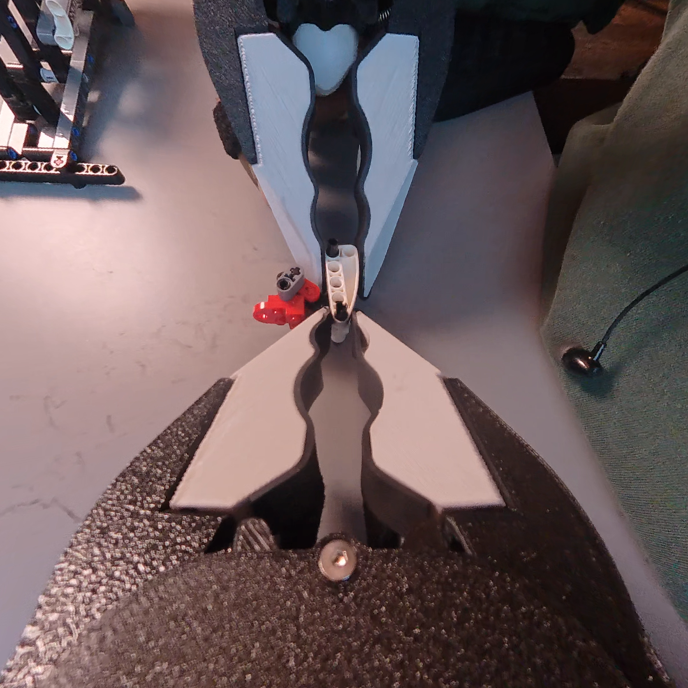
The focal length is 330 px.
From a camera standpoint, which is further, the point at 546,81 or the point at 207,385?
the point at 546,81

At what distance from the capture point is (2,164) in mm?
186

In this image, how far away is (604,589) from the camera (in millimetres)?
51

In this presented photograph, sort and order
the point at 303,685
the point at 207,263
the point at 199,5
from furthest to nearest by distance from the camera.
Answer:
the point at 207,263 → the point at 199,5 → the point at 303,685

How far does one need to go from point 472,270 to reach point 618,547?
15.0 cm

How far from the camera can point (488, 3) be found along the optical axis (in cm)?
23.0

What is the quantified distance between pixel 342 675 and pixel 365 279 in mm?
140

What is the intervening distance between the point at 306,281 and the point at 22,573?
16.2 cm

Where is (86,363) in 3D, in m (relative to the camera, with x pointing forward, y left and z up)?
(0.160, 0.124, -0.010)

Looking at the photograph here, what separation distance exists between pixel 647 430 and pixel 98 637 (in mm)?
178

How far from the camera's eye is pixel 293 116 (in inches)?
5.17

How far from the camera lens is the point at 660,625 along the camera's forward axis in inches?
5.33

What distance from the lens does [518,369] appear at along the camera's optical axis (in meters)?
0.173

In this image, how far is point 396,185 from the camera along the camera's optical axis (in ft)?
0.471

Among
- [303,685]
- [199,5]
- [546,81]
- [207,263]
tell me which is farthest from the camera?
[546,81]

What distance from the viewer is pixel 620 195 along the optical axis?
144 millimetres

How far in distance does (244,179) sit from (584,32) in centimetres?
215.7

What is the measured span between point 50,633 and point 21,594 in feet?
0.415

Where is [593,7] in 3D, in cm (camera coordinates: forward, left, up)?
(24.5, -18.2, 24.4)

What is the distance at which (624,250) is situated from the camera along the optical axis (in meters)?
0.141

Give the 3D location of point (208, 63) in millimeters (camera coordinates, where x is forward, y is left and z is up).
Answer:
(123, 49, 102)

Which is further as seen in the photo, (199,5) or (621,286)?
(621,286)

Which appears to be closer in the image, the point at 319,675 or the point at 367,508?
the point at 319,675
